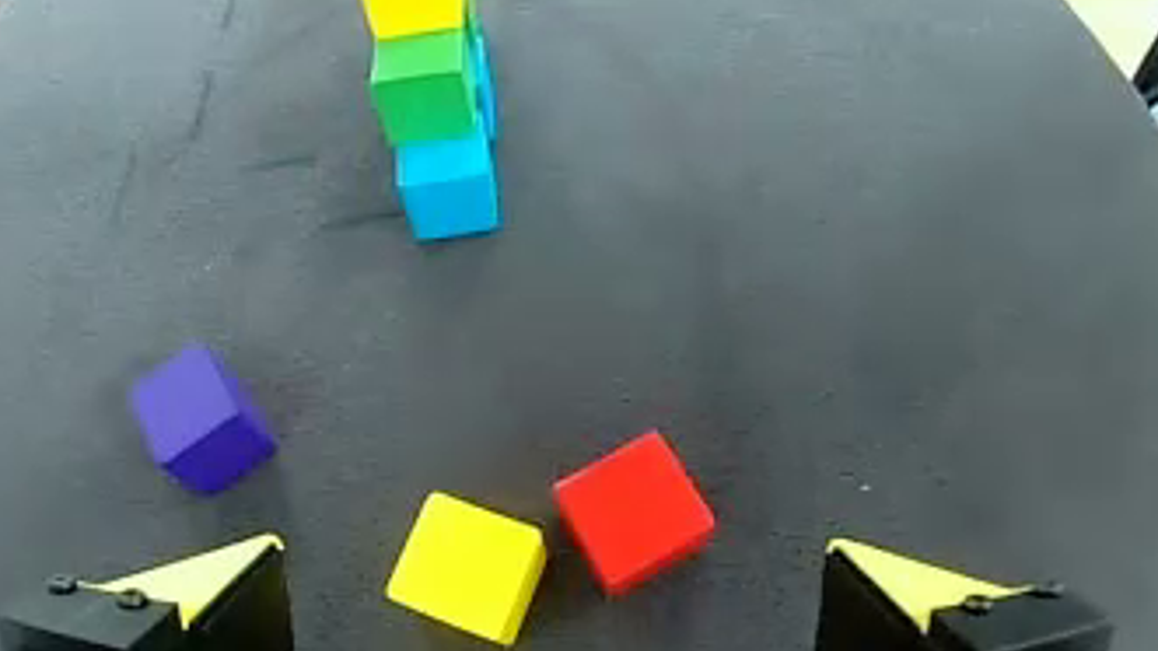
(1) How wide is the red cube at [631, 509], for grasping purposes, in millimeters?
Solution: About 33 mm.
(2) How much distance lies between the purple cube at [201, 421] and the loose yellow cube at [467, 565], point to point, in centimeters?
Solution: Looks like 9.0 cm.
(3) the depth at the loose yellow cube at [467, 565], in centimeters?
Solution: It's about 17.2 cm away.
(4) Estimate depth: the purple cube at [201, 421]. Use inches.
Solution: 7.7 in from the camera.
